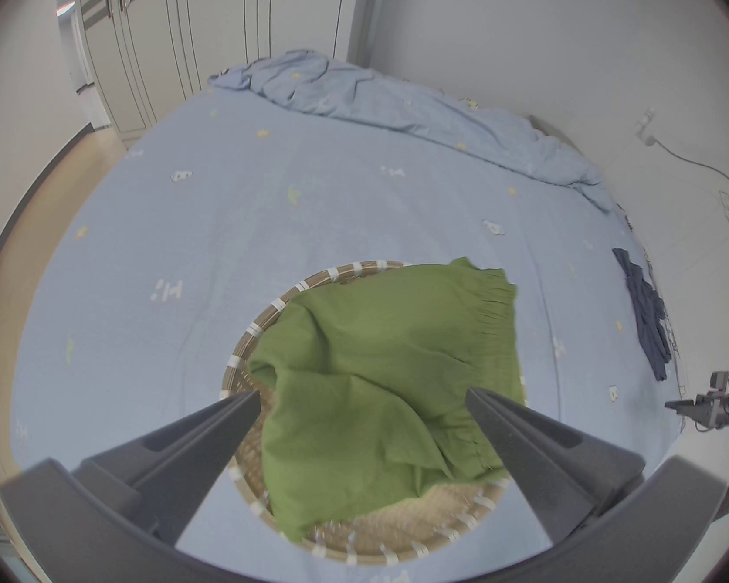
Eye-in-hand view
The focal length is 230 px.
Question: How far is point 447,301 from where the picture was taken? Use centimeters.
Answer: Roughly 16.6 centimeters from the viewpoint.

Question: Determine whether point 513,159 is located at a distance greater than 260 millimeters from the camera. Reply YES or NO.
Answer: YES

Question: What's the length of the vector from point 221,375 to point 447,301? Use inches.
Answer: About 9.5 inches.

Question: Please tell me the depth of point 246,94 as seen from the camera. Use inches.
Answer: Point 246,94 sits about 19.2 inches away.

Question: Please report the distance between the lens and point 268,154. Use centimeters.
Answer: 37.2 centimeters, roughly.

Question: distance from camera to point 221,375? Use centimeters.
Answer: About 21.4 centimeters from the camera.

